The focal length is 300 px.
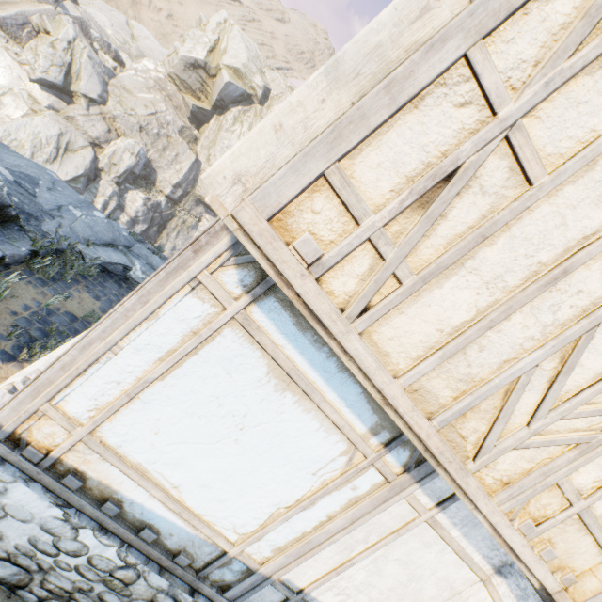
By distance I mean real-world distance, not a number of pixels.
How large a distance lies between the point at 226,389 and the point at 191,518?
1.49 meters

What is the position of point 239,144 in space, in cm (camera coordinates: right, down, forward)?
(-33, -84, 161)

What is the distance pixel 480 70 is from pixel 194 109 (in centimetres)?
3508

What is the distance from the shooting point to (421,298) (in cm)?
189

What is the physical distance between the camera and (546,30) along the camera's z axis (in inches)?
60.0

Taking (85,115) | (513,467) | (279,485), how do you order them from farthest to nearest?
(85,115), (279,485), (513,467)

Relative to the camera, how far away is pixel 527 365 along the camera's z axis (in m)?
2.04

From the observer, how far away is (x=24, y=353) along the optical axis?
4.29 m

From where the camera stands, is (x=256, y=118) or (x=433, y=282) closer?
(x=433, y=282)

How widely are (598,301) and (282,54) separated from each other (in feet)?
285

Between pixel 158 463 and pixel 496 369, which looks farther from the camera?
pixel 158 463

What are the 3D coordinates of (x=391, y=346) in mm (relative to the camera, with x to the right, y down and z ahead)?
(595, 299, 1975)

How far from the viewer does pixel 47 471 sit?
2732 millimetres

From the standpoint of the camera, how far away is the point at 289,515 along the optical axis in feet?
10.0

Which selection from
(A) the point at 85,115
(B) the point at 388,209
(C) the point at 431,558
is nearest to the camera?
(B) the point at 388,209

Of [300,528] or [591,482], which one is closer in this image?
[591,482]

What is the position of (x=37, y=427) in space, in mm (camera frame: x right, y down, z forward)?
(-2306, 1106, 2631)

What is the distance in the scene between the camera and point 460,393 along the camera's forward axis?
2.12 m

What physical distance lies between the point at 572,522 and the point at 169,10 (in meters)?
70.0

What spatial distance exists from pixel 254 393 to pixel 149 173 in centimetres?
3035

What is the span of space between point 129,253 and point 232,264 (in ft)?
23.9

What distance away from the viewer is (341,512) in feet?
10.3

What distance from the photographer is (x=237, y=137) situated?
98.7ft
